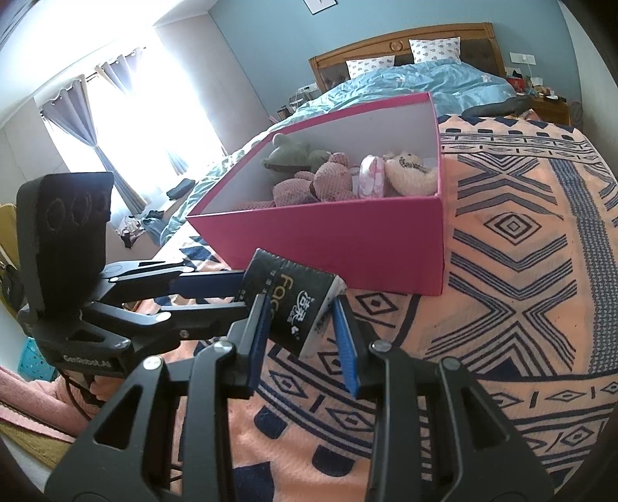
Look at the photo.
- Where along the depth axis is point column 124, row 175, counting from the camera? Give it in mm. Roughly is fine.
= 1840
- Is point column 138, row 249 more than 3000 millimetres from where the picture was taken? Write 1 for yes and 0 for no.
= 0
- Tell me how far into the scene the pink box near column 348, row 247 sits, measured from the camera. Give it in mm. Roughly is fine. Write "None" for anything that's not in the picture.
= 182
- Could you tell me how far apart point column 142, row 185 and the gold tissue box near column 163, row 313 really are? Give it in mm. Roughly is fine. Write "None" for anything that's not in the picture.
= None
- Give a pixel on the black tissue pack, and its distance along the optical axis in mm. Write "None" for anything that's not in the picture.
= column 297, row 305, 121 millimetres
